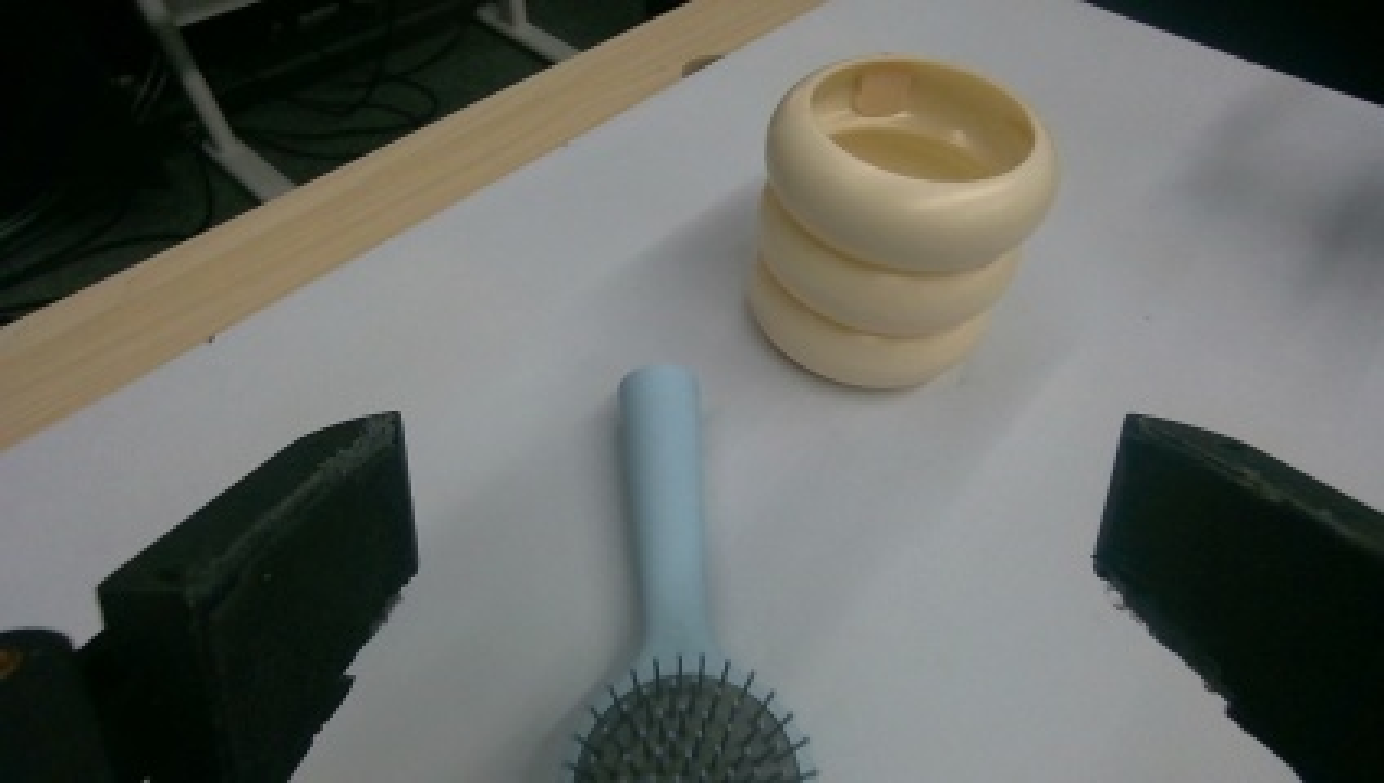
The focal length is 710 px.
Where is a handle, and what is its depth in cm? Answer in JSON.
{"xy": [660, 399], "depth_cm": 26.3}
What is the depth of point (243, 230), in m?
0.37
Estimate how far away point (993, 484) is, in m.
0.27
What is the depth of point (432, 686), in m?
0.22
